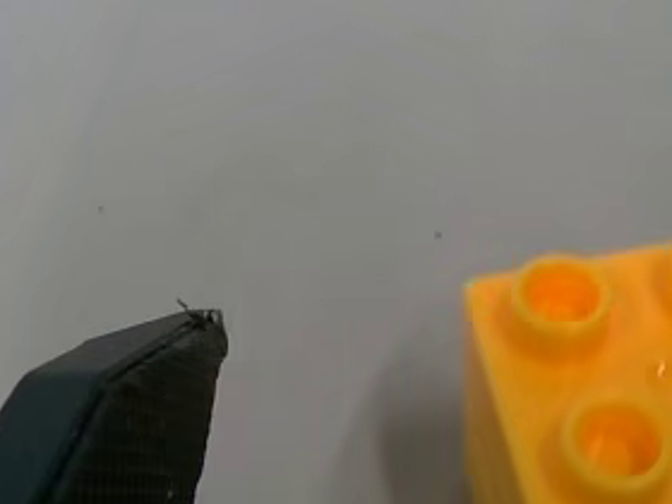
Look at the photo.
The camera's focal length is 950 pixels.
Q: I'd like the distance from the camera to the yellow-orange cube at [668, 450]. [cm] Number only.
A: 8.2
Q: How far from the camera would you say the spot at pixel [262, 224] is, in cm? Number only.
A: 16.3
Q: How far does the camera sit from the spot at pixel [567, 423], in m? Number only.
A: 0.085
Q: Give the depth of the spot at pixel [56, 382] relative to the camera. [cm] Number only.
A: 7.7
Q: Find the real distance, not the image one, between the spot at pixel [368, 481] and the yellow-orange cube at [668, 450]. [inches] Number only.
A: 2.1
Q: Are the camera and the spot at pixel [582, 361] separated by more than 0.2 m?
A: No.
